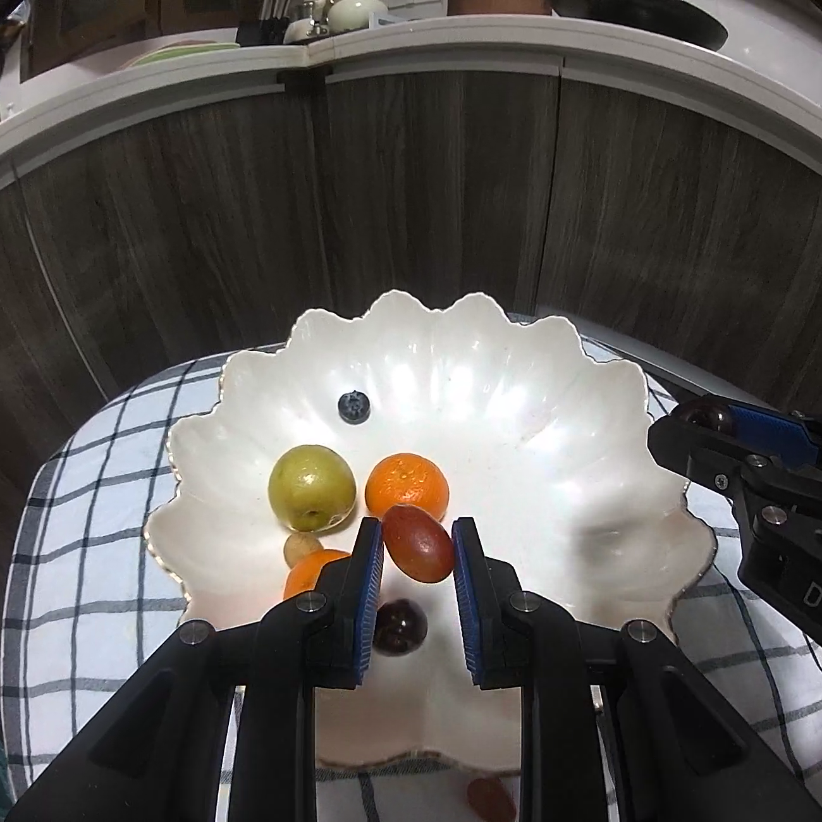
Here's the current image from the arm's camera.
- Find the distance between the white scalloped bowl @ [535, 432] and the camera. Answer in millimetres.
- 259 millimetres
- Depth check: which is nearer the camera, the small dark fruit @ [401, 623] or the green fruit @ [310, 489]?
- The small dark fruit
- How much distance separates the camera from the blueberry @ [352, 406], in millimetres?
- 267 millimetres
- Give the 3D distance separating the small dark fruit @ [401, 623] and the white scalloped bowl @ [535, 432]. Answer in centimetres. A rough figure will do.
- 16 centimetres
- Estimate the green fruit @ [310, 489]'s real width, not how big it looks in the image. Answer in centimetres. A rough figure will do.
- 5 centimetres
